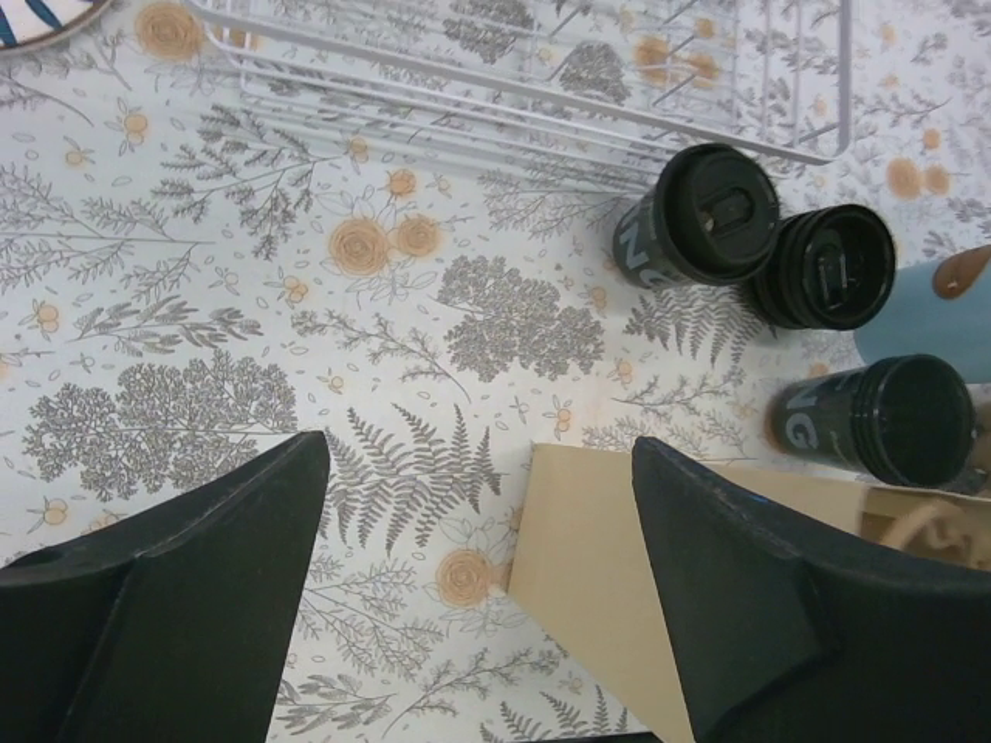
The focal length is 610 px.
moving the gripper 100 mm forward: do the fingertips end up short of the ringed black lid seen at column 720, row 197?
Yes
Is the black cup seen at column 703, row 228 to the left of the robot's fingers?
No
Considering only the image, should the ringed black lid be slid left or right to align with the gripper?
Left
